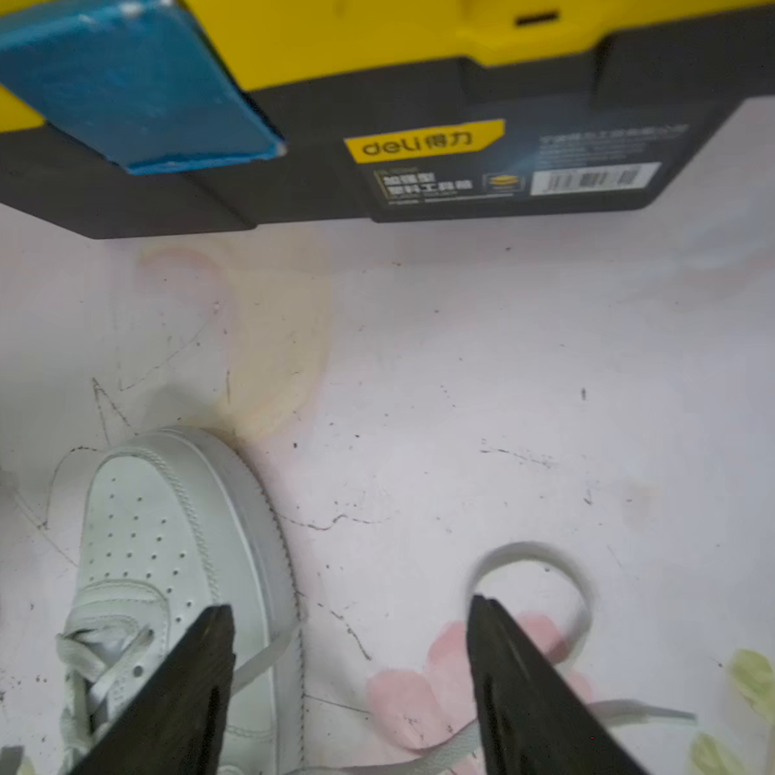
Q1. What's the remaining forward stroke to the toolbox at column 403, row 42? Report lengths in cm. Tell me briefly.
A1. 5.1 centimeters along the approach axis.

Q2. Looking at the image, how far left or right of the fingertips is the toolbox at column 403, row 42? Report lengths in cm. Tell me briefly.
A2. Something like 1.1 centimeters right.

Q3. in gripper-cam coordinates, is the toolbox at column 403, row 42 an up move or a down move? Tell me briefly.
A3. Should be up.

